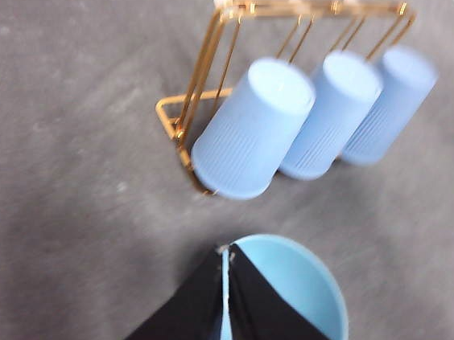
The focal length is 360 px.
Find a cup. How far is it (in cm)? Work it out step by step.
Location: (241, 147)
Opposite edges: (216, 191), (287, 63)
Span in the image = √((287 − 216)² + (191 − 63)²) = 146 px
Real span ≈ 12.8 cm
Depth = focal length × real span ÷ span in the image = 360 × 12.8 ÷ 146 = 31.6 cm
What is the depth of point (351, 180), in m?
0.462
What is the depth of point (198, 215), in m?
0.372
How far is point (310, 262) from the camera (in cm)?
31.8
